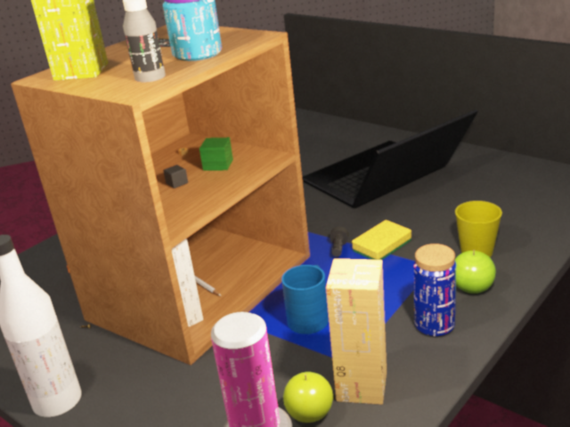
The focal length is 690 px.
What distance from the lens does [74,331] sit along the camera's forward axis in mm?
1280

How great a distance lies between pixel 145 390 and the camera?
3.687ft

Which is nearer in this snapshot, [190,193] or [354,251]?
[190,193]

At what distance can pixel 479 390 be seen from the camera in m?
2.18

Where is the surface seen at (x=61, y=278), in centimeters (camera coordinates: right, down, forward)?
(-45.8, 13.4, 144.0)

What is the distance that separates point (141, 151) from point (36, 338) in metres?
0.32

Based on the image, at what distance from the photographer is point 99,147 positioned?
1.02m

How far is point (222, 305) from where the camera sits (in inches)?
50.23

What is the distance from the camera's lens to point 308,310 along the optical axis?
3.852ft

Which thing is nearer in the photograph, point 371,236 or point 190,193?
point 190,193

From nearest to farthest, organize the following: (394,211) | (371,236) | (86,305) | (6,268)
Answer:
(6,268) → (86,305) → (371,236) → (394,211)

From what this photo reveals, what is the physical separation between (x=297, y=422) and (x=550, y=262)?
0.60 meters

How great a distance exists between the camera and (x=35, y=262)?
1.51 m

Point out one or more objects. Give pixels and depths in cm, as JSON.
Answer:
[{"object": "cup", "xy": [477, 231], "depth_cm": 129.3}, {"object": "cube", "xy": [175, 176], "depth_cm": 120.4}, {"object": "bottle", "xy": [142, 42], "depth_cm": 99.6}, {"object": "bolt", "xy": [338, 239], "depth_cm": 140.4}]

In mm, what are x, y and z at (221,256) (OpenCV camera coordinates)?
(-130, 88, 1423)

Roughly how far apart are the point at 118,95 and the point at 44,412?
50.7cm

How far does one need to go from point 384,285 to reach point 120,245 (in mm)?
492

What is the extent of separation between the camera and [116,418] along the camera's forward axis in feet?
3.53
